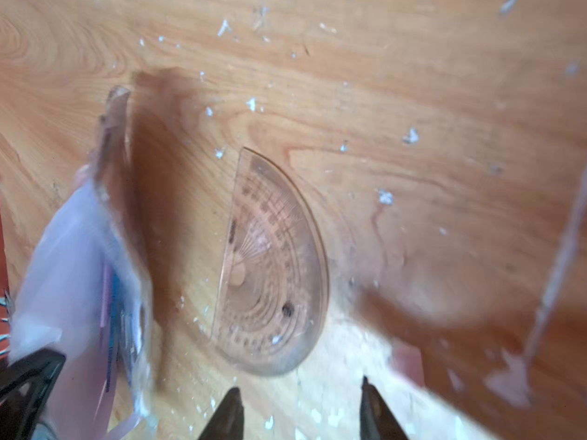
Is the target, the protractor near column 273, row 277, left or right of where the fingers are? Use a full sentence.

Relative to my fingers, the protractor near column 273, row 277 is on my left.

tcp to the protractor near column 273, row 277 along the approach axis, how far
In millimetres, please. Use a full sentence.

The approach-axis offset between the TCP and the protractor near column 273, row 277 is 48 millimetres.

